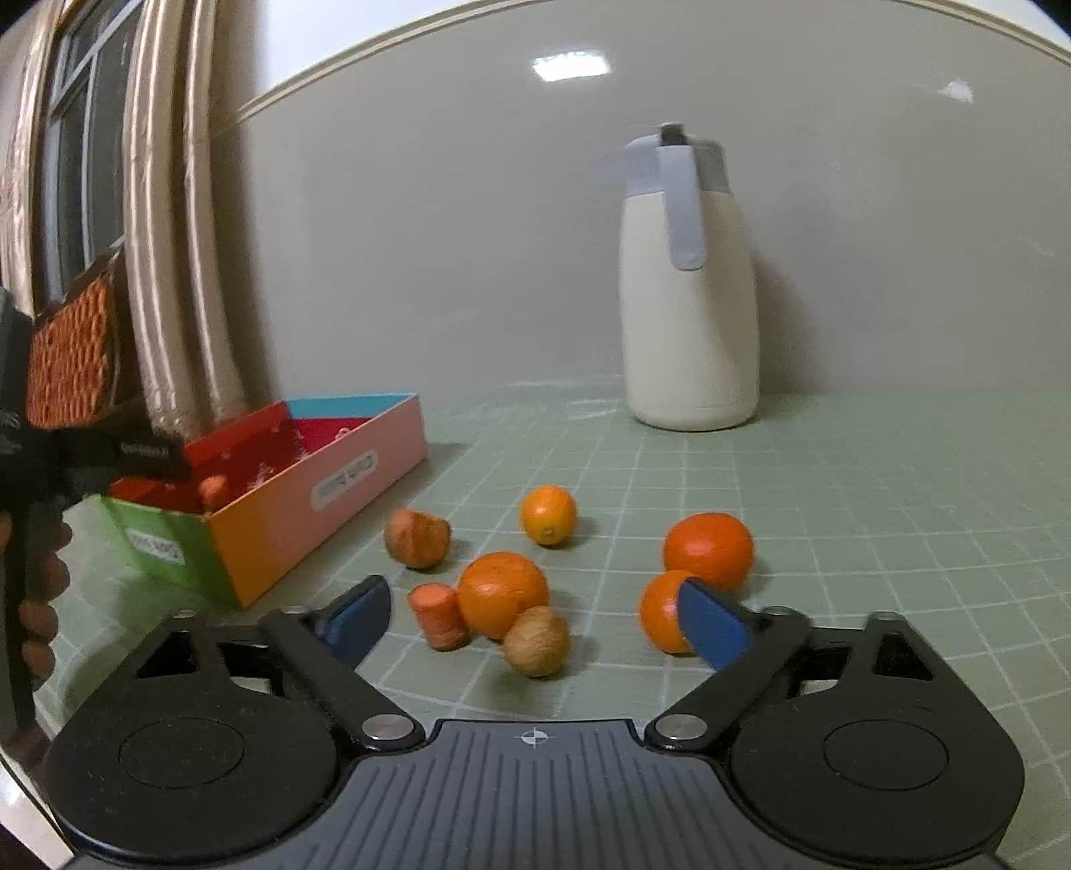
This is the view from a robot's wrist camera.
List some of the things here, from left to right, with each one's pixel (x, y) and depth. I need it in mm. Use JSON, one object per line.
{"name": "beige curtain", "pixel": [191, 381], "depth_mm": 664}
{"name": "colorful cardboard box", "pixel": [296, 471], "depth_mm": 275}
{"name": "orange carrot piece", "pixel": [436, 608], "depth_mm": 198}
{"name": "white thermos jug", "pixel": [688, 303], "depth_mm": 376}

